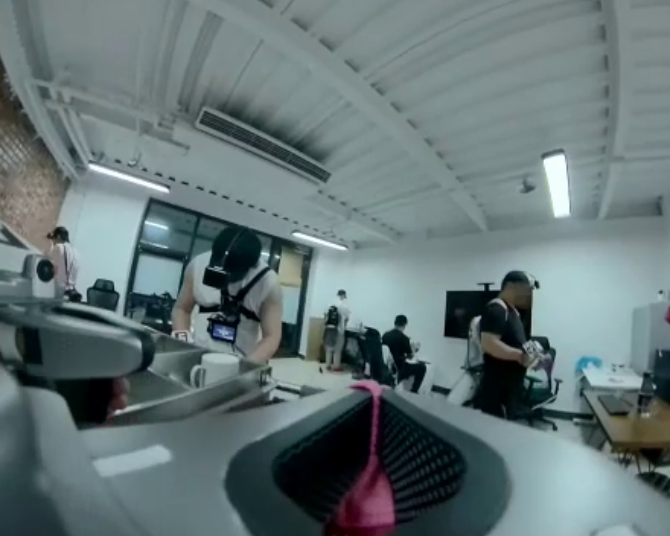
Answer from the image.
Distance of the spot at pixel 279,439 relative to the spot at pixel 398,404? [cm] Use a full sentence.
Between the spot at pixel 398,404 and the spot at pixel 279,439, the distance is 5.3 cm.
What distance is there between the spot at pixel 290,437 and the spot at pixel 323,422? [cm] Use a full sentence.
The Euclidean distance from the spot at pixel 290,437 to the spot at pixel 323,422 measures 1.5 cm.
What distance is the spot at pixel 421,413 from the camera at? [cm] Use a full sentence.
The depth of the spot at pixel 421,413 is 8.1 cm.
